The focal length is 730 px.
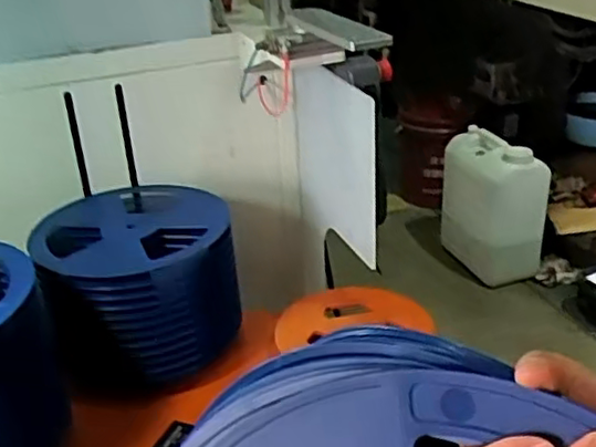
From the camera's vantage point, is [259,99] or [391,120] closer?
[259,99]

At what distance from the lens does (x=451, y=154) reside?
2190 millimetres

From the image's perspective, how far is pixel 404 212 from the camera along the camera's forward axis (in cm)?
244.0

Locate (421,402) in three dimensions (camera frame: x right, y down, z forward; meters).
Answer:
(0.059, 0.086, 0.352)

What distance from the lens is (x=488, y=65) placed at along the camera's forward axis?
220.6 cm

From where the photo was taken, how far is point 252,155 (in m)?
1.419

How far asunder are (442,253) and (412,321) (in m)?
0.985

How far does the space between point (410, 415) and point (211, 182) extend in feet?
3.742

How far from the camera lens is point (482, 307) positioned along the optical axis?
6.551 feet

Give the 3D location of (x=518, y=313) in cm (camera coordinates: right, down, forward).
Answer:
(60.1, 24.6, 199.9)

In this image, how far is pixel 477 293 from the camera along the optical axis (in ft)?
6.761

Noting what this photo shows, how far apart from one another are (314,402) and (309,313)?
88.3cm

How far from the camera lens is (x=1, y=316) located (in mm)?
860

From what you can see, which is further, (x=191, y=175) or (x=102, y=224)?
(x=191, y=175)

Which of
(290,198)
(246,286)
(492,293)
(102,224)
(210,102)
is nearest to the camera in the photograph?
(102,224)

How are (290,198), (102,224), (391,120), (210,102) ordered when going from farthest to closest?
(391,120) → (290,198) → (210,102) → (102,224)

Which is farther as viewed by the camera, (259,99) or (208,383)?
(259,99)

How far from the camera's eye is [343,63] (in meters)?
1.138

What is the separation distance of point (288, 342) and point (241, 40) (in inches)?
20.10

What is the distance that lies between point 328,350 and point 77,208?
2.905 feet

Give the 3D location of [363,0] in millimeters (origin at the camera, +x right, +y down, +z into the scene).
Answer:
(249, -849, 2798)

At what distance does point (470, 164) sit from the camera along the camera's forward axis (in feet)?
6.807

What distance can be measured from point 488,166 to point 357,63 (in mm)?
973
